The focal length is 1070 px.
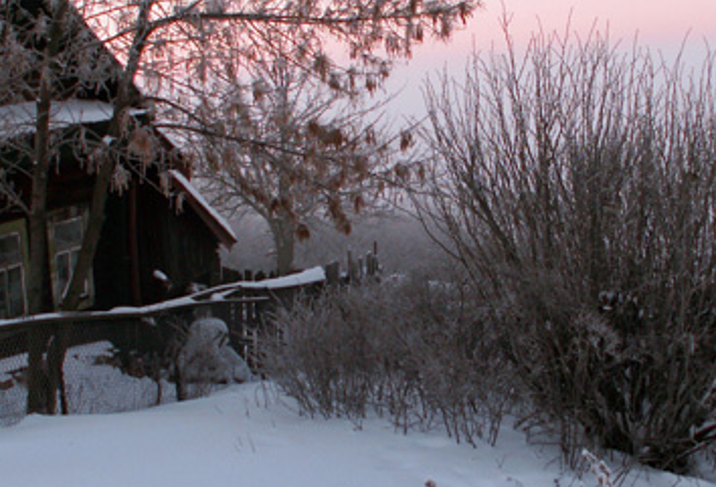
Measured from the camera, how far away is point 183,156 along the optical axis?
10.6 meters

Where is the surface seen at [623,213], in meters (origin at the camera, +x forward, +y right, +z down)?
(7.41, 1.87, -0.21)

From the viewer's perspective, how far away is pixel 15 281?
14.7 meters

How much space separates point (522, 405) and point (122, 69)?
4826mm

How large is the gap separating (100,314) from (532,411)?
4.16 m

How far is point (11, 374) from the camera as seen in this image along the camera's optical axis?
9.01 m

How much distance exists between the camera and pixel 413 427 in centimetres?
874

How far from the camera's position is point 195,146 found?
10.4 meters

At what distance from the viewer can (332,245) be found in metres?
51.5

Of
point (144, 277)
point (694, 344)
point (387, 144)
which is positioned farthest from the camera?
point (144, 277)

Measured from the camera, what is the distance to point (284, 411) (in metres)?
9.25

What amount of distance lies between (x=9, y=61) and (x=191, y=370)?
3447mm

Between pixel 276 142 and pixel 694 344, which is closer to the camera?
pixel 694 344

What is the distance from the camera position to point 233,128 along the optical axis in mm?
10021

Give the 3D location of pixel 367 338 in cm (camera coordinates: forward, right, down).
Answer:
(881, 8, 78)

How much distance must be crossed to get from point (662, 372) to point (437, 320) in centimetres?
191

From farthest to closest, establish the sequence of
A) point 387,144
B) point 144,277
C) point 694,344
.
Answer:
point 144,277
point 387,144
point 694,344

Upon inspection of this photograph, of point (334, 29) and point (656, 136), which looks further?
point (334, 29)

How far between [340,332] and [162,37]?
10.6 ft

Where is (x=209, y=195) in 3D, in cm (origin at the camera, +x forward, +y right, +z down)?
(2506, -339, -112)

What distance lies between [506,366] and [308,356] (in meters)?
1.77

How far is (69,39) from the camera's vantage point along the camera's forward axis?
10.2m
